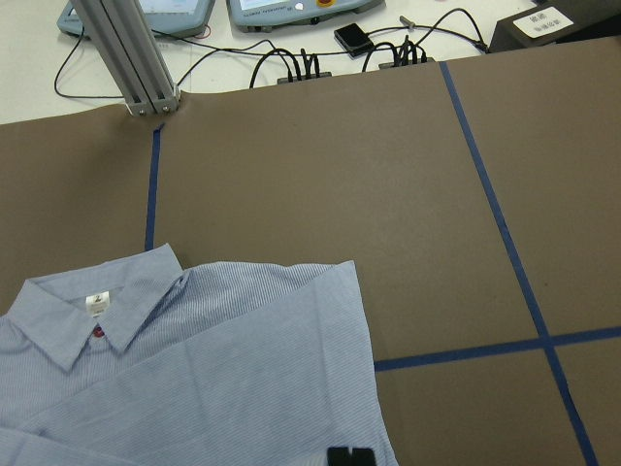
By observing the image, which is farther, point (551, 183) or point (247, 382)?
point (551, 183)

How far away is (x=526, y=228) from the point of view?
49.0 cm

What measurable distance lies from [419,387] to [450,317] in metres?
0.077

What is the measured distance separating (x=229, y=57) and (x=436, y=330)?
62.6cm

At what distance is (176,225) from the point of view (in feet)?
1.728

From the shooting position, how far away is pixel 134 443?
1.334 ft

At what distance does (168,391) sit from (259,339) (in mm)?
98

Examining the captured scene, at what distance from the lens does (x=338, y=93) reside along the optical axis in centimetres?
61.4

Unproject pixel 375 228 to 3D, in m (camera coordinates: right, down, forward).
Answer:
(0.072, -0.003, 0.505)

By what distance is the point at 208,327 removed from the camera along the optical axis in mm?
461

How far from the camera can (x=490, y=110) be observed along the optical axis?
0.579 m

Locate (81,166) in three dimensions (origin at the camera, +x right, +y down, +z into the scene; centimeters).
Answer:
(-29.9, -8.4, 58.2)

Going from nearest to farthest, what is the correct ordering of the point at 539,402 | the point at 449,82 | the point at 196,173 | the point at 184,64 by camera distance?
the point at 539,402
the point at 196,173
the point at 449,82
the point at 184,64

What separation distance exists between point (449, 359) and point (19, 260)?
19.13 inches

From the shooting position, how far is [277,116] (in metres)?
0.601

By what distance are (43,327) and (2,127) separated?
0.331m

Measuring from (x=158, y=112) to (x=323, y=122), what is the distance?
22.5 centimetres

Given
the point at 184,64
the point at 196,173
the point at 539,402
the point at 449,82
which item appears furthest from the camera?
the point at 184,64

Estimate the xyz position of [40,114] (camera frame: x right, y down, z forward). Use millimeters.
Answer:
(-478, -207, 789)

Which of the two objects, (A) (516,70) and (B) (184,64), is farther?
(B) (184,64)

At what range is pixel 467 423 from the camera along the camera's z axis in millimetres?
398

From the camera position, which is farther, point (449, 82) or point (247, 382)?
point (449, 82)

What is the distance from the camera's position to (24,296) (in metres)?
0.490
